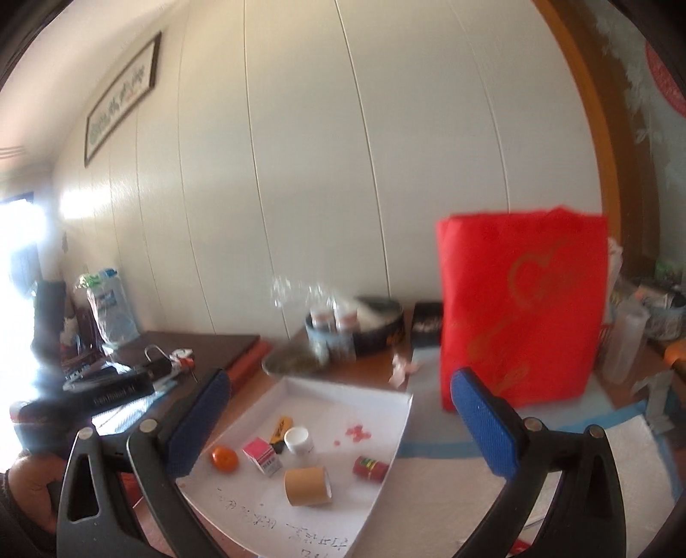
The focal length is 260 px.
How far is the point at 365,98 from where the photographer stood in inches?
25.08

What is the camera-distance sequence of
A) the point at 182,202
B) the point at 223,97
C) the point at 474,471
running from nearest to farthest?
the point at 474,471, the point at 223,97, the point at 182,202

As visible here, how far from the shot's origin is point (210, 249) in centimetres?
95.7

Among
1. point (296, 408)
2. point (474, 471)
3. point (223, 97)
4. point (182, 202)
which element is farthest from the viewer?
point (182, 202)

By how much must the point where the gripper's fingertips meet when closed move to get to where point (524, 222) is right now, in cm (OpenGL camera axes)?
(20.9, 11.4, -11.3)

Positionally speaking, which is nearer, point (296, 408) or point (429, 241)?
point (296, 408)

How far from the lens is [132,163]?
970 mm

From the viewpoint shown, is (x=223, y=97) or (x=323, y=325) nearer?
(x=323, y=325)

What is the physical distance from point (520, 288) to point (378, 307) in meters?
0.50

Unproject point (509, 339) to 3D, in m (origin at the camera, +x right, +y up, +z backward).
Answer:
(0.221, -0.065, -0.291)

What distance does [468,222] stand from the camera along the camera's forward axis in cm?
27.2

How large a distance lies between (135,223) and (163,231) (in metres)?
0.29

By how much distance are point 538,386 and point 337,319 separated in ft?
1.44

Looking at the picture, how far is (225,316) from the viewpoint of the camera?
103.8cm

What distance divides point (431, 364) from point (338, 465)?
0.29m

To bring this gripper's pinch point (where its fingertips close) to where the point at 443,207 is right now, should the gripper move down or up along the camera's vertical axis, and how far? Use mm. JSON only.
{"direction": "up", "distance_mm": 269}

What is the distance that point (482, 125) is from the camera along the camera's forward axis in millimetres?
569

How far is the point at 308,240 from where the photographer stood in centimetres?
83.0

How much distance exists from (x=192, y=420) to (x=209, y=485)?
34.0 cm

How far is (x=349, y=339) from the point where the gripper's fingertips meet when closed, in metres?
0.45

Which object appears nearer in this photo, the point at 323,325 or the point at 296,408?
the point at 296,408

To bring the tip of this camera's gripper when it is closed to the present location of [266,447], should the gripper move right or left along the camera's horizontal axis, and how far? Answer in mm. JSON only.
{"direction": "left", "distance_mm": 100}

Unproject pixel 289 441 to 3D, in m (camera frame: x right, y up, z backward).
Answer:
(-0.066, -0.196, -0.297)

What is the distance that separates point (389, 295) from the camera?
809 mm

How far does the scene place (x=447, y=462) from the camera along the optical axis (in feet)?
0.91

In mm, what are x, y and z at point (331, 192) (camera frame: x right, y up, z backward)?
(-29, 295, -761)

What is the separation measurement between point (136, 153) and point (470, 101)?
1.53 metres
